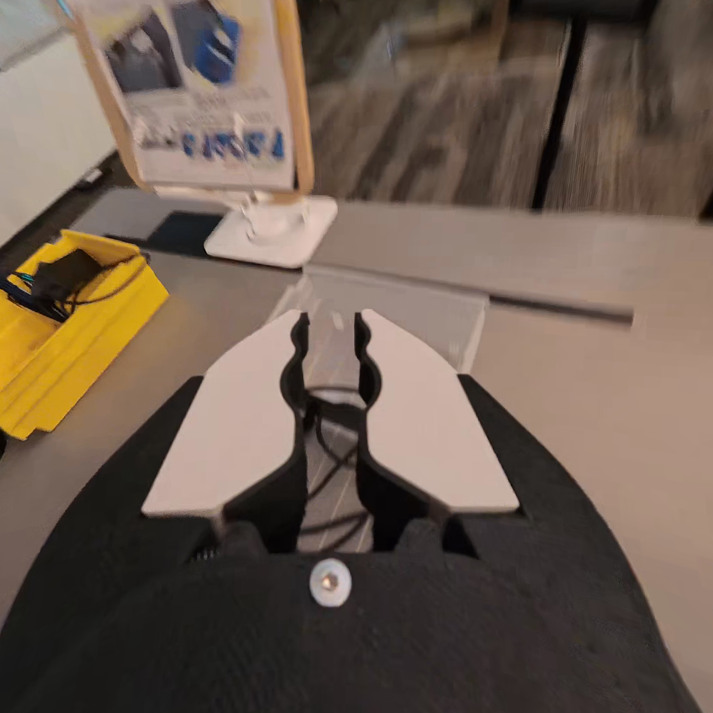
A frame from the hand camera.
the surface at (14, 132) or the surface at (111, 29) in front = The surface at (111, 29).
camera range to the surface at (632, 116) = 1.69 metres.
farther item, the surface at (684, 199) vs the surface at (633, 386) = The surface at (684, 199).
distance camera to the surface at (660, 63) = 1.86 metres.
